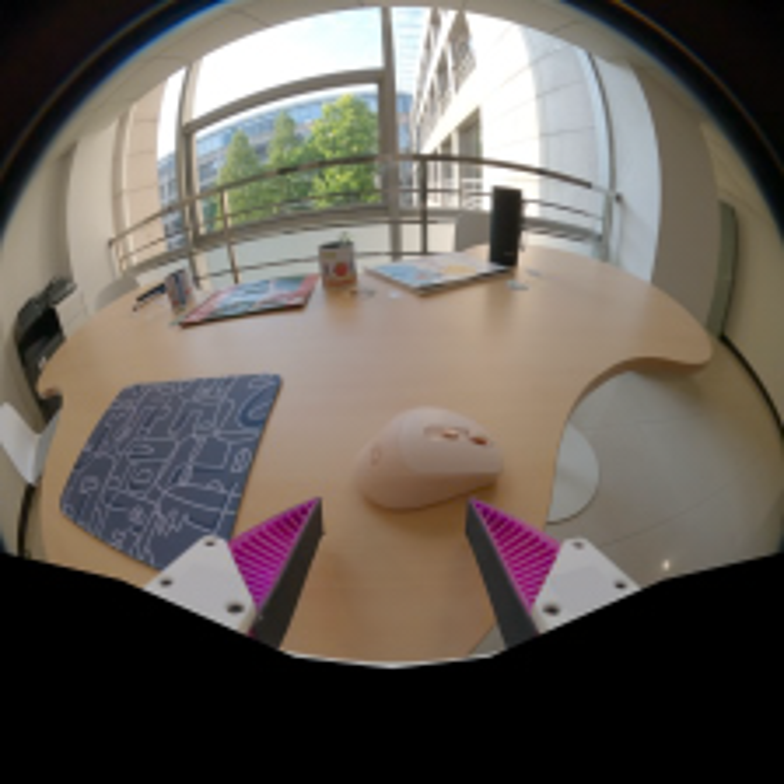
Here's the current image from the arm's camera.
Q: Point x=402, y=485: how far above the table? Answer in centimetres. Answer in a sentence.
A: Its height is 2.6cm.
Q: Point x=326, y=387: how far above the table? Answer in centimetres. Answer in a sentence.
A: Its height is 0.0cm.
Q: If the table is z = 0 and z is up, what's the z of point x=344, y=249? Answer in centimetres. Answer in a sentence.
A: Its height is 7.8cm.
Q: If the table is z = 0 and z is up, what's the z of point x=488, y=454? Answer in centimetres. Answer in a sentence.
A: Its height is 2.9cm.
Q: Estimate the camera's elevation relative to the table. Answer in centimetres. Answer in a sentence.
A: It's 19.8cm up.
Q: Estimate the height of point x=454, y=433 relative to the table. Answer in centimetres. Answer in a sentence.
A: Its height is 4.4cm.
